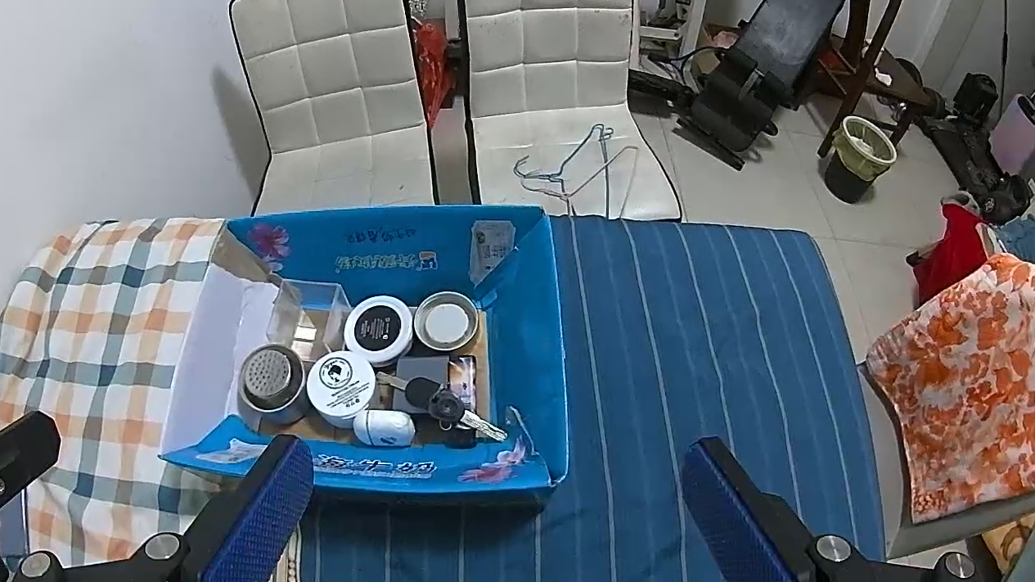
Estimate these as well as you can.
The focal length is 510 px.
Is the small metal dish seen at (447, 319) too wide to fit in a gripper that opens to 0.1 meters?
[a] Yes [b] No

b

From the camera's view, to reach the metal strainer cup, which way must the blue cardboard box seen at (537, 319) travel horizontally?
[a] left [b] right

a

In the displayed image, does the white earbud case seen at (382, 427) lie down or up relative to the small metal dish seen at (447, 319)?
[a] down [b] up

a

